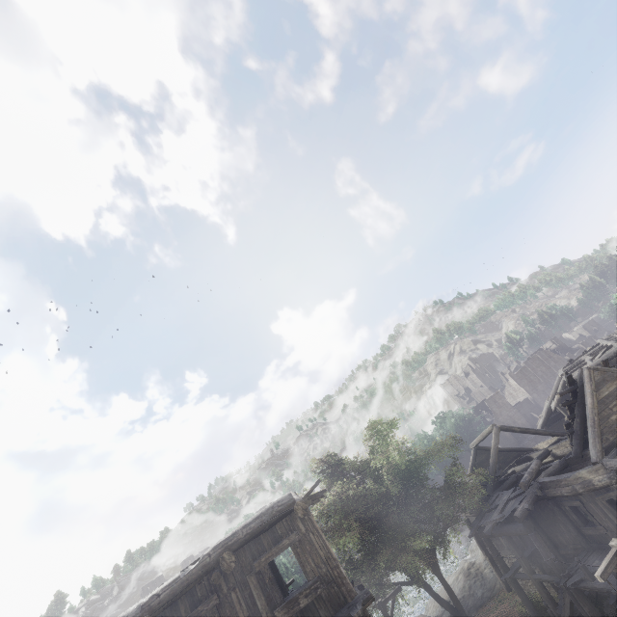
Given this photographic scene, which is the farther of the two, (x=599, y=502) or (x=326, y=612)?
(x=599, y=502)

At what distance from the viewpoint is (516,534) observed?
16.2 meters

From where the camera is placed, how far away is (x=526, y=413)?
66.5 metres

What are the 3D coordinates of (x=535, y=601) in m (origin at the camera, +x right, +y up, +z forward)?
(13.25, -17.07, 18.00)

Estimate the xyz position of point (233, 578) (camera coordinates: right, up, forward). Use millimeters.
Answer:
(-1945, -7040, 8031)

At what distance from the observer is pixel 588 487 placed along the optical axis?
46.0 feet

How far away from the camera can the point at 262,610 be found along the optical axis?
25.3 ft

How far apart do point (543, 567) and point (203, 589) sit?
2098 cm

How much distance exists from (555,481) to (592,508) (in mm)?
1537

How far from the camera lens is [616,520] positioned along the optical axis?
13.4m

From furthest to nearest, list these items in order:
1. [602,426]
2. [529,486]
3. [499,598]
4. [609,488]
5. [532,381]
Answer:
[532,381] → [499,598] → [529,486] → [602,426] → [609,488]

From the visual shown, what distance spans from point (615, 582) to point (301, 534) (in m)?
13.4

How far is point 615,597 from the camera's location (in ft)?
39.7

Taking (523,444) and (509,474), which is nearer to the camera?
(509,474)

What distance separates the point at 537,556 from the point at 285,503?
63.0 ft

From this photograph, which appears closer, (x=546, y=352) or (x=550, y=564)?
(x=550, y=564)

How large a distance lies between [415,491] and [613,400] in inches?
496

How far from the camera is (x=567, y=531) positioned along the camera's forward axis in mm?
15875

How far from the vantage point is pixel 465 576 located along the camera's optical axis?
24844 millimetres

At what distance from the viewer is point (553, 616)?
15.5 m

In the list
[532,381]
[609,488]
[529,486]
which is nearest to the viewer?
[609,488]

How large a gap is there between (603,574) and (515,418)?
67.1 m

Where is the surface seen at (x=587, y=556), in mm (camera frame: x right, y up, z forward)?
(13160, -11706, 14547)
